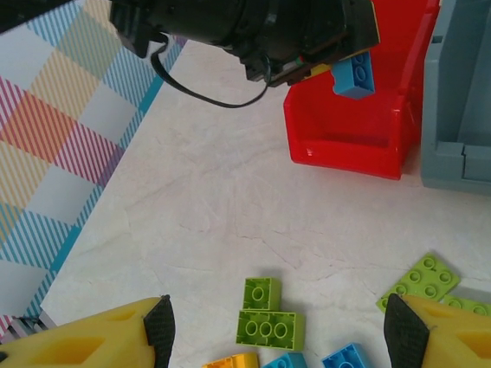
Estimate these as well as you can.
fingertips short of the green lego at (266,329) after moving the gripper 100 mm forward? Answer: Yes
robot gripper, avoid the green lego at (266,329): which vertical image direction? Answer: Up
